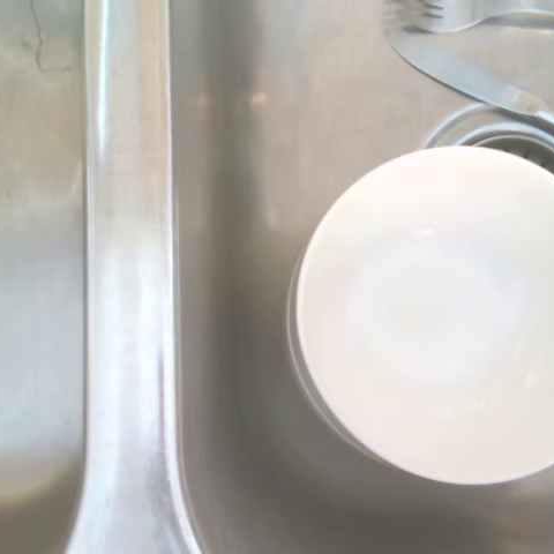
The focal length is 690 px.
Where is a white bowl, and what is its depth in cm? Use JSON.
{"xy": [461, 312], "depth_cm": 35.0}
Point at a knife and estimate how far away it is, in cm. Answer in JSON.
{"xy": [495, 92], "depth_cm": 42.5}
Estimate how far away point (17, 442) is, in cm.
40.8
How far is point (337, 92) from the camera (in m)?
0.42
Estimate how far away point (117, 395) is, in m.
0.22
